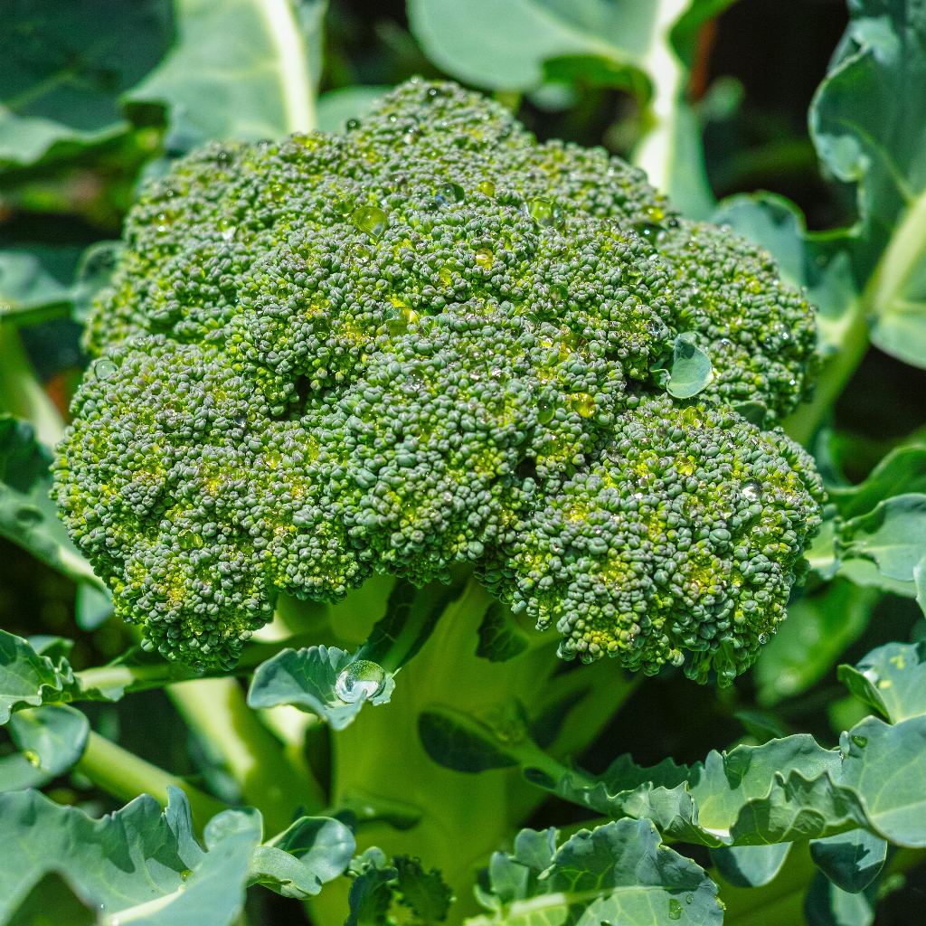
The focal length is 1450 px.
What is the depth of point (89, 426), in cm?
29.1
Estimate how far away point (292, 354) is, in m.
0.29
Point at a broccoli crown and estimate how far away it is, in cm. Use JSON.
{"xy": [439, 391], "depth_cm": 27.5}
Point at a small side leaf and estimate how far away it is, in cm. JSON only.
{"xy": [304, 856], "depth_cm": 27.8}
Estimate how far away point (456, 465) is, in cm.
27.4
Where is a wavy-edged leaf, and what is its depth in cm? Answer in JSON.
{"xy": [319, 683], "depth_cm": 26.9}
